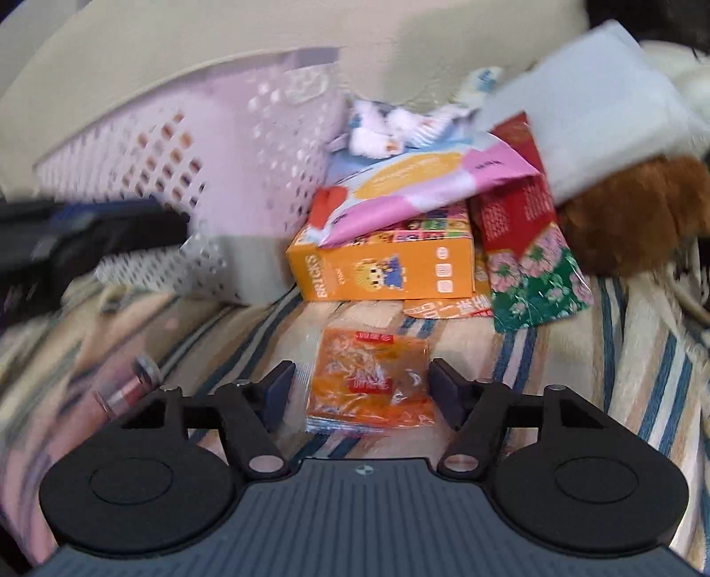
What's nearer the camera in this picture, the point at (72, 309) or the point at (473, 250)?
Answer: Going with the point at (473, 250).
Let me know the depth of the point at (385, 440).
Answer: Its depth is about 13.0 cm.
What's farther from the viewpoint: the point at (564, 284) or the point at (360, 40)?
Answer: The point at (360, 40), by depth.
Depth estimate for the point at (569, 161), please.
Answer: The point at (569, 161) sits about 16.0 cm away.
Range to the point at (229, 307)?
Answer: Somewhere near 23.1 cm.
